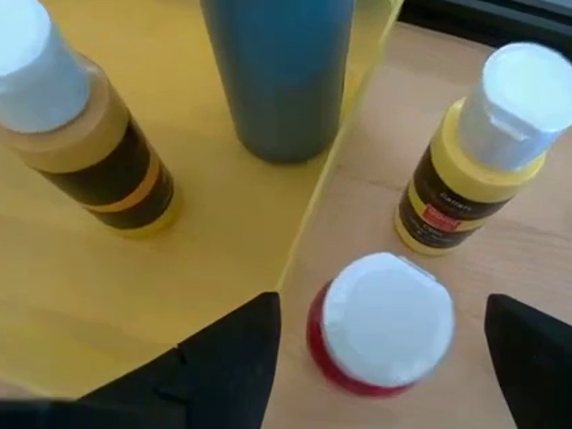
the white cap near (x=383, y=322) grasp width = 0.03 meters.
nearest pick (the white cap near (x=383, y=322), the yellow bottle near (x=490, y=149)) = The white cap.
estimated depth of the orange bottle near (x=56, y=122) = 0.11 meters.
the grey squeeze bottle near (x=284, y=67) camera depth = 0.14 meters.
